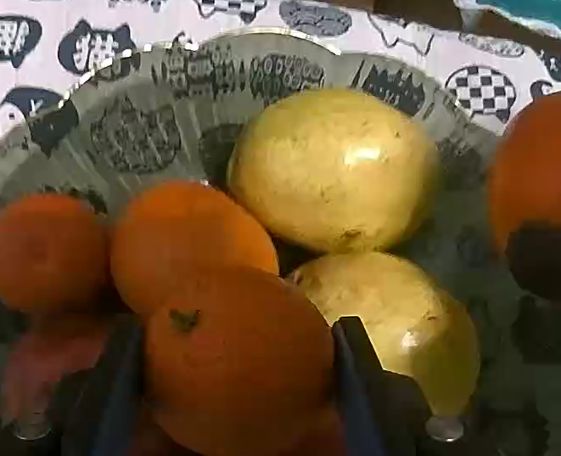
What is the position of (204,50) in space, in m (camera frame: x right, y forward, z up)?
(-0.036, 0.242, 0.086)

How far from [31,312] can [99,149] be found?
9.3 centimetres

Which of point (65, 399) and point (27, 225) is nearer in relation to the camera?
point (65, 399)

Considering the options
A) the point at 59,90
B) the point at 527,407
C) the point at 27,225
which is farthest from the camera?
the point at 59,90

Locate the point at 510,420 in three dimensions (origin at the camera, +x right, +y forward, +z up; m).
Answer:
(0.102, 0.203, -0.085)

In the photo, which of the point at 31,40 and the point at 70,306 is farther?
the point at 31,40

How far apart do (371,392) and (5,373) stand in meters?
0.116

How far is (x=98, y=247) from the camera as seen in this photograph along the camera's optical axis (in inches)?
6.62

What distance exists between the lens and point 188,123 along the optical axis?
0.241 meters

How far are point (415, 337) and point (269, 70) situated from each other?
153 mm

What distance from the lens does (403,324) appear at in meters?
0.158

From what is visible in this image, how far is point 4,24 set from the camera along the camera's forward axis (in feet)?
0.755

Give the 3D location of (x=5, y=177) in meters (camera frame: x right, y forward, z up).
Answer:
(-0.112, 0.191, 0.020)

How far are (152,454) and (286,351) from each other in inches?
2.67

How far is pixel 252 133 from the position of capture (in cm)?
18.6

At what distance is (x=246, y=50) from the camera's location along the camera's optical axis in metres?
0.248

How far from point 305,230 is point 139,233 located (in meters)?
0.058

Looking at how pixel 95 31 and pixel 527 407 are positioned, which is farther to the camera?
pixel 95 31

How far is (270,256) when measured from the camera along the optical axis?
181 millimetres

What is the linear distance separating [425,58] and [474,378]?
7.05 inches

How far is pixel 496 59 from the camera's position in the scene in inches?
10.74

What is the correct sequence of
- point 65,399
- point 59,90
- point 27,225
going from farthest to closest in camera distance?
point 59,90, point 27,225, point 65,399

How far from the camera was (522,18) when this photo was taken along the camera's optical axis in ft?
1.344
